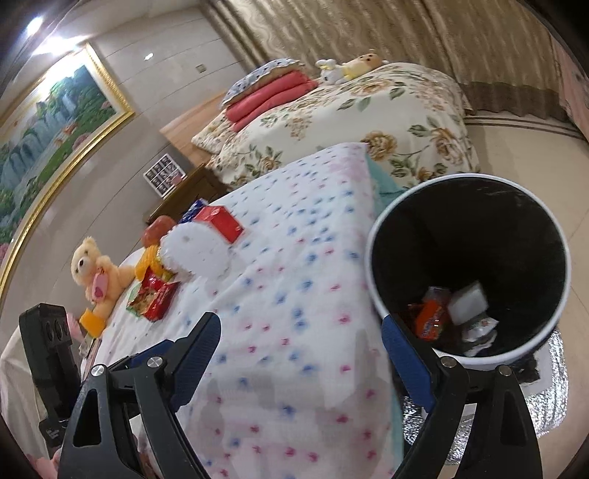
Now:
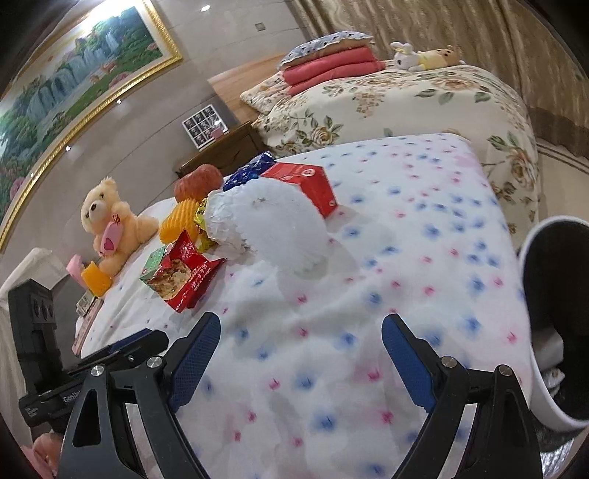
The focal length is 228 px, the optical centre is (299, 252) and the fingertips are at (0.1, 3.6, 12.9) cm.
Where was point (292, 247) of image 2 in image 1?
[211, 264]
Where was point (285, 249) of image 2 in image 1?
[207, 266]
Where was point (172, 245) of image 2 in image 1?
[142, 278]
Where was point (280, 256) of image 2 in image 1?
[206, 271]
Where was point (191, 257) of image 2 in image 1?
[155, 283]
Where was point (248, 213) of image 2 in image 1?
[181, 248]
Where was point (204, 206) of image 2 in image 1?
[160, 248]
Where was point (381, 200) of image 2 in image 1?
[268, 217]
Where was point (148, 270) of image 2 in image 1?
[131, 300]
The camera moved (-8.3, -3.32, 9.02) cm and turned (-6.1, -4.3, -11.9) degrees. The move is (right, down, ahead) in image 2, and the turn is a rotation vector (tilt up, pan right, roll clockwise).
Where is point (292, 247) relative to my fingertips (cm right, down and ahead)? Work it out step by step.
Match in image 1: (211, 264)
Lens distortion: too large to triangulate
Estimated depth ≈ 17.0 cm
Right of the camera = (x - centre x) · depth / focal length = (292 - 299) · 17.0 / 228 = -0.5 cm
Down from the camera = (y - centre y) · depth / focal length = (247 - 252) · 17.0 / 228 = -0.4 cm
From the fingertips = (right, down, depth) - fingertips = (-0.5, -0.4, 17.0) - (0.1, 3.6, 12.9) = (-0.6, -4.0, 4.1) cm
Between the fingers? no
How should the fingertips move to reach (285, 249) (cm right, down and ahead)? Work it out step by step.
Match in image 1: (207, 266)
Lens distortion: too large to triangulate
Estimated depth ≈ 16.9 cm
Right of the camera = (x - centre x) · depth / focal length = (285 - 299) · 16.9 / 228 = -1.0 cm
Down from the camera = (y - centre y) · depth / focal length = (249 - 252) · 16.9 / 228 = -0.2 cm
From the fingertips = (right, down, depth) - fingertips = (-1.0, -0.2, 16.9) - (0.1, 3.6, 12.9) = (-1.1, -3.8, 4.0) cm
Between the fingers? no
